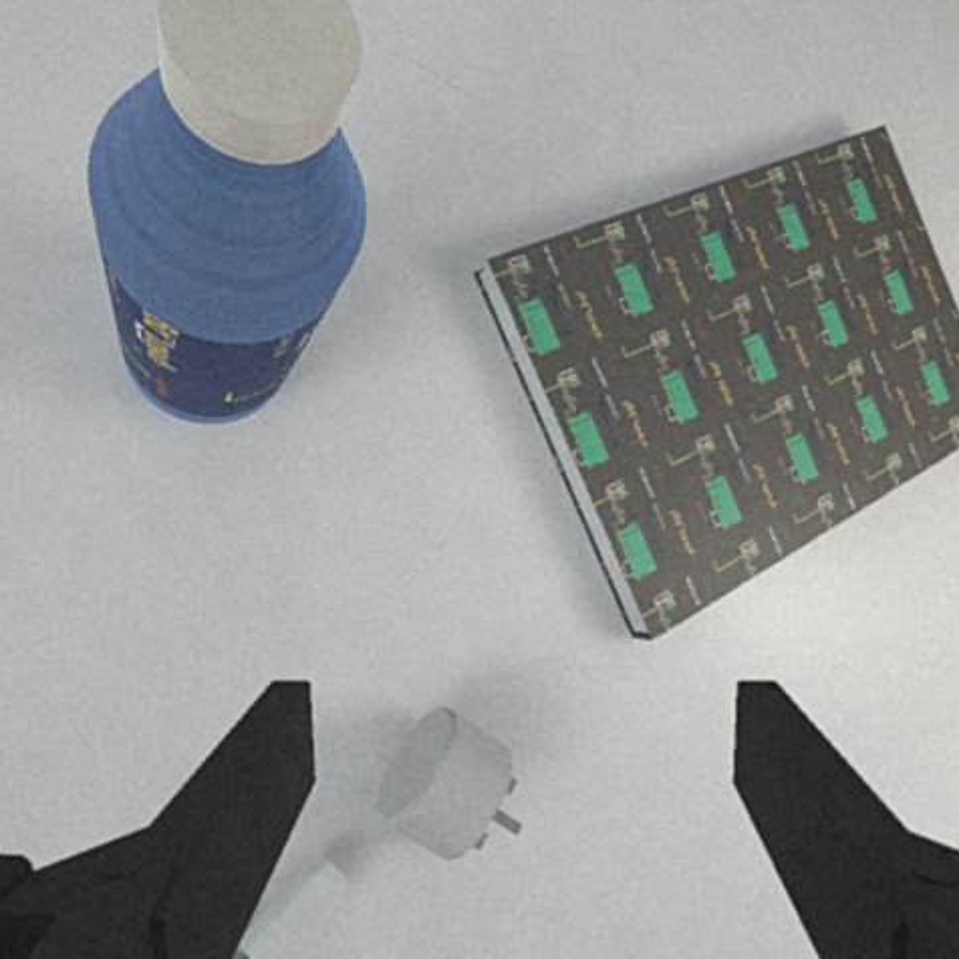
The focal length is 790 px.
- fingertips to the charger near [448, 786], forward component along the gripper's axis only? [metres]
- 0.12 m or so.
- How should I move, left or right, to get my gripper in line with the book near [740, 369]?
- Right, that's it.
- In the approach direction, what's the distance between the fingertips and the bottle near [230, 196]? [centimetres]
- Approx. 3 cm.
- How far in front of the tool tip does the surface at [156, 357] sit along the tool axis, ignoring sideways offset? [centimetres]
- Still 10 cm.
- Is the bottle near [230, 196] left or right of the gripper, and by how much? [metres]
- 0.05 m to the left, roughly.
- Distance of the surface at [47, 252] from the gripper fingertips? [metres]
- The surface at [47, 252] is 0.25 m away.
